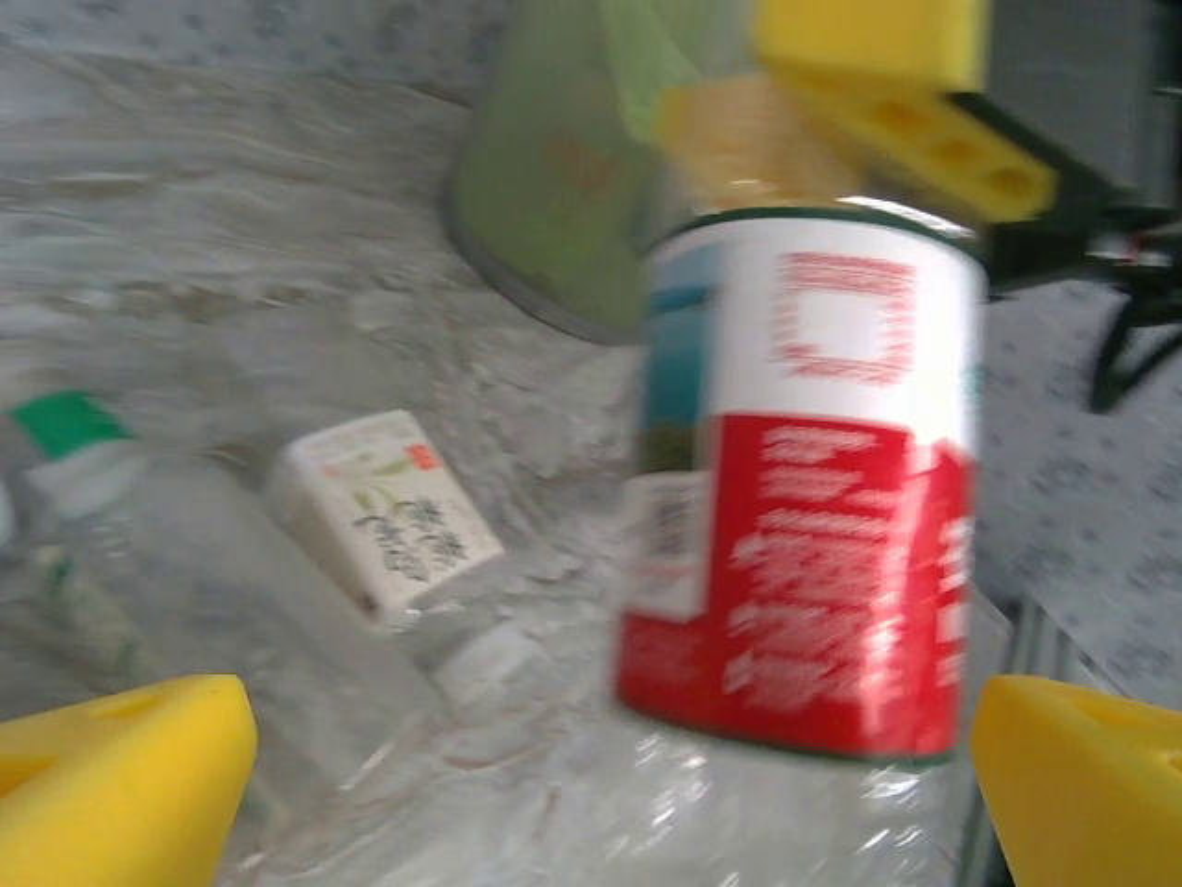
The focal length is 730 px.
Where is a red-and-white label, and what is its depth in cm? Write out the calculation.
Position in the image: (806, 627)
Endpoints: (783, 746), (823, 218)
Span in pixels = √((823 - 783)² + (746 - 218)²) = 530 px
Real span ≈ 8.6 cm
Depth = focal length × real span / span in pixels = 730 × 8.6 / 530 = 11.8 cm
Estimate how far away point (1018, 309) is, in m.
0.616
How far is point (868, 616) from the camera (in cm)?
11.2
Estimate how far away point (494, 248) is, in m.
0.515
